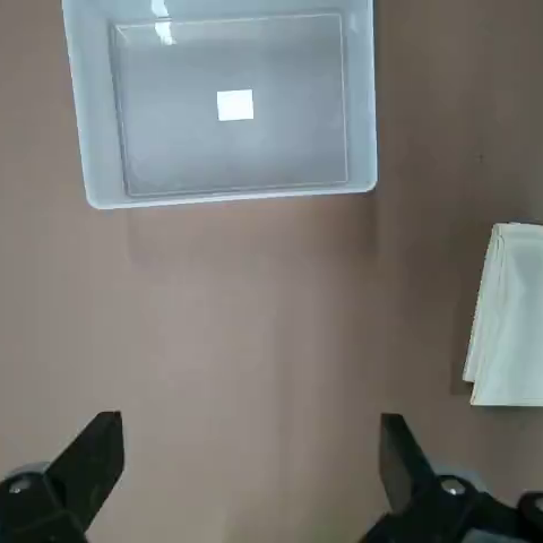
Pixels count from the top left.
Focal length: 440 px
(1) Give me the width of the small white label, please. Answer in cm.
Solution: About 4.5 centimetres.
(2) Could you estimate how far the small white label is from the camera in cm?
Solution: About 56.5 centimetres.
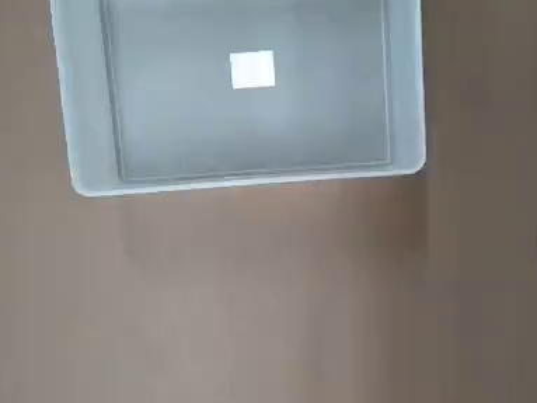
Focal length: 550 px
(3) Could you estimate how far the small white label is from the camera in cm?
Solution: About 57.6 centimetres.
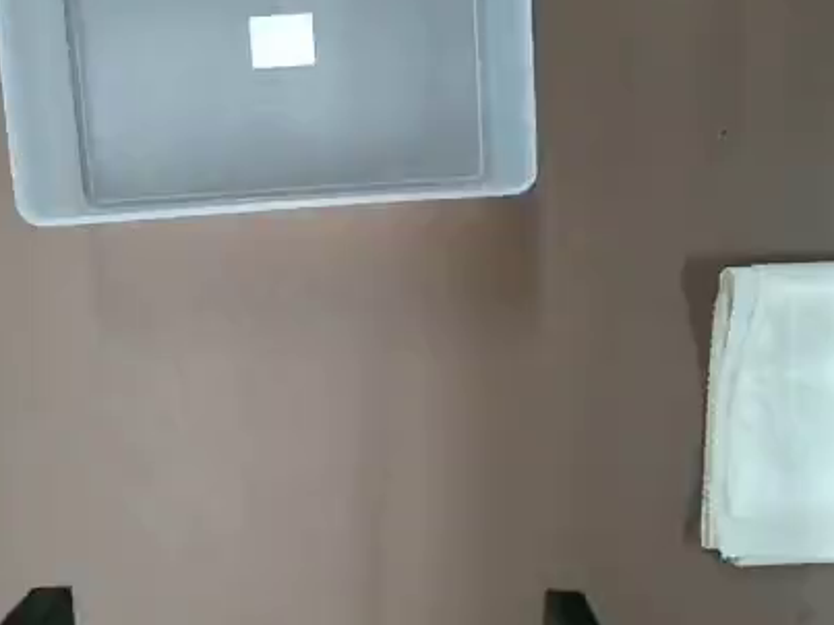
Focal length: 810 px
(4) Could you estimate how far the small white label is from the camera in cm?
Solution: About 57.8 centimetres.
